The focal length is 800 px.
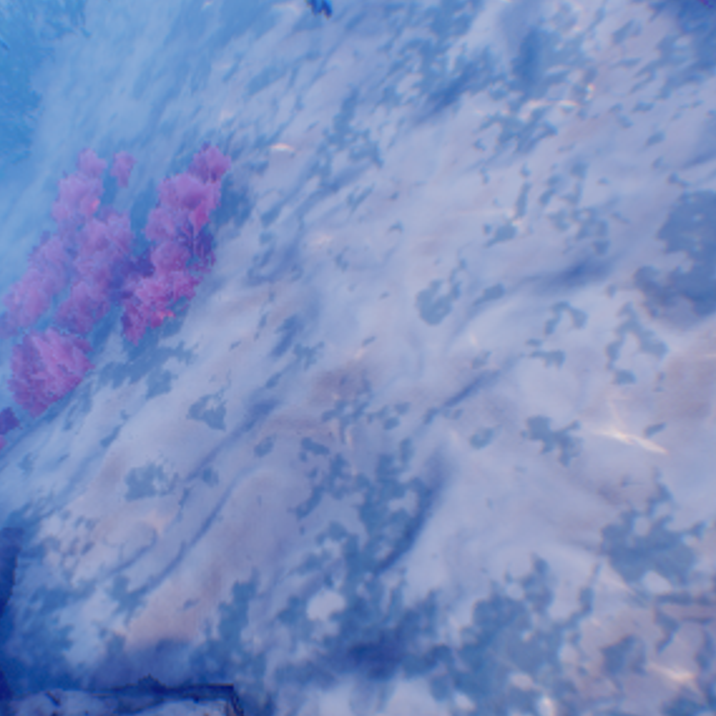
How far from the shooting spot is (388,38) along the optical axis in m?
9.08

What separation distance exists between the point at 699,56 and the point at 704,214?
5.23 ft

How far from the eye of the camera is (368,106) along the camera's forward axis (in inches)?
340

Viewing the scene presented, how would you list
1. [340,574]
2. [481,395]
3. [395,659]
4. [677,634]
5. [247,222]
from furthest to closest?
1. [247,222]
2. [481,395]
3. [340,574]
4. [395,659]
5. [677,634]

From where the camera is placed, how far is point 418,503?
602 centimetres

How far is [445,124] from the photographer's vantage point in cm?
801

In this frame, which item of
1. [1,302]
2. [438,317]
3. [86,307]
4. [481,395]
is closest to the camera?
[481,395]

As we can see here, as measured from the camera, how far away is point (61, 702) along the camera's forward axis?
5.25 meters

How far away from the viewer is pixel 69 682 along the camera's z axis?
5.79 meters

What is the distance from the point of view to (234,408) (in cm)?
716

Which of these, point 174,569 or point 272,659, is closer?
point 272,659

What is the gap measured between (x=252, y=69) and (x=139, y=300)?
11.5ft

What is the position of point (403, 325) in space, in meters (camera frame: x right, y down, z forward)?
(0.32, -0.25, 6.95)

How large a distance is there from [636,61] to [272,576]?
5.22 m

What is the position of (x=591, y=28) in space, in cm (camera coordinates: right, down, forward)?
(195, -287, 789)

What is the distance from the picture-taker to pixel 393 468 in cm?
625

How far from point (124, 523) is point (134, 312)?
8.30 ft

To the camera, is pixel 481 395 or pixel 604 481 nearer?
pixel 604 481

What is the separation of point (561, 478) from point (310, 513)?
184 centimetres

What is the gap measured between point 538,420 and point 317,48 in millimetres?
5663

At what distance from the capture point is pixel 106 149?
1187cm

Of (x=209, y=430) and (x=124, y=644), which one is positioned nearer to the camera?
(x=124, y=644)

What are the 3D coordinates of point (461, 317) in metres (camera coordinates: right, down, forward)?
(0.76, -0.30, 6.76)
